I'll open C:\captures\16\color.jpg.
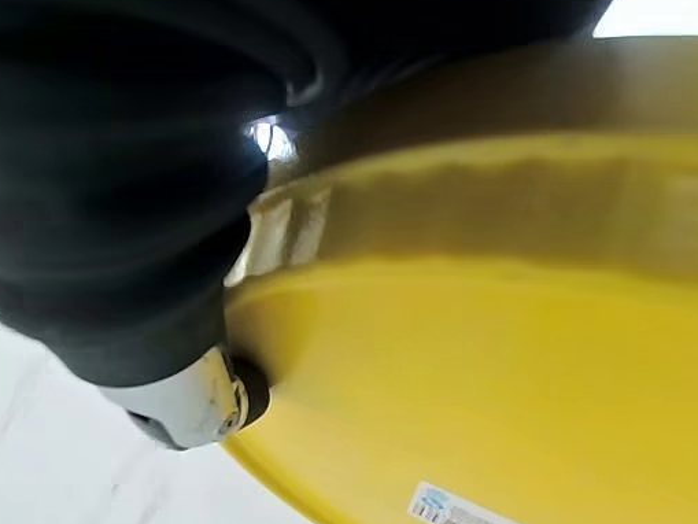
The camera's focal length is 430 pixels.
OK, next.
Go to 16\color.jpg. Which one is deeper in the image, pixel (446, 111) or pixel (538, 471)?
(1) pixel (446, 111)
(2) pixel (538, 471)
(2) pixel (538, 471)
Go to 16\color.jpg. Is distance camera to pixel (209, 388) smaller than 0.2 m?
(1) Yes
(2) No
(1) Yes
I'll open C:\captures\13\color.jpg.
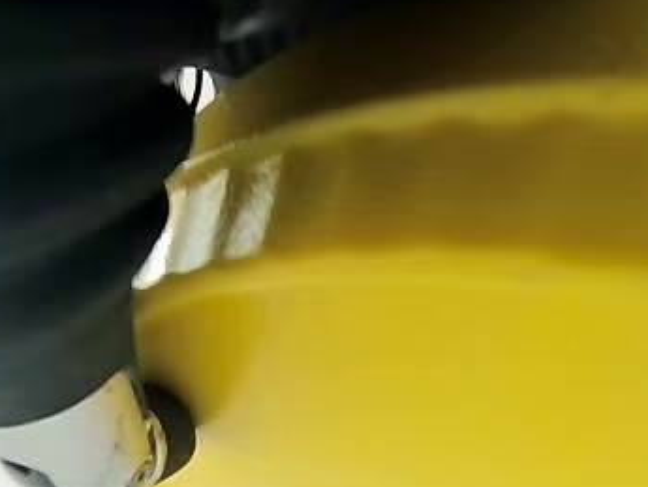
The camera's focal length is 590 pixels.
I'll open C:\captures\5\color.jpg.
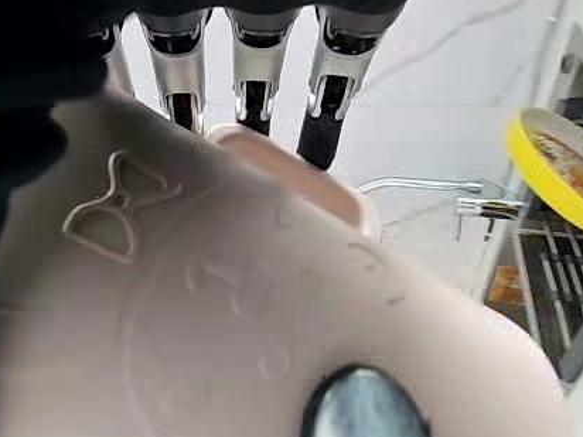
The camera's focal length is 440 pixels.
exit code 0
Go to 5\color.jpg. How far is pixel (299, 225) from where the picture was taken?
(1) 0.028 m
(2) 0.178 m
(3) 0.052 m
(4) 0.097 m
(4) 0.097 m
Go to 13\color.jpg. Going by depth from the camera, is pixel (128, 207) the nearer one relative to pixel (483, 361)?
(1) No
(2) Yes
(2) Yes
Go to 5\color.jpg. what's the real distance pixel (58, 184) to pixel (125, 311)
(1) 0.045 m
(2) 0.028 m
(2) 0.028 m
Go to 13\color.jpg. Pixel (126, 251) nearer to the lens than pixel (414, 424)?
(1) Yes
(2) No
(1) Yes
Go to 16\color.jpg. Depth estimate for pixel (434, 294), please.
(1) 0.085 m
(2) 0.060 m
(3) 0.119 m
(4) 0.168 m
(1) 0.085 m
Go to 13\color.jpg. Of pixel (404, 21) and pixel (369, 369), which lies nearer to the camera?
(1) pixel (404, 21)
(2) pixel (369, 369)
(1) pixel (404, 21)
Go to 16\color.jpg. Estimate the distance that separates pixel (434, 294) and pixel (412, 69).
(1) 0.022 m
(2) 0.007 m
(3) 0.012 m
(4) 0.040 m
(4) 0.040 m
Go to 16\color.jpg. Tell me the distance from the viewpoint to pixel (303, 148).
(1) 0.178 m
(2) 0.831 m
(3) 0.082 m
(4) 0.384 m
(3) 0.082 m
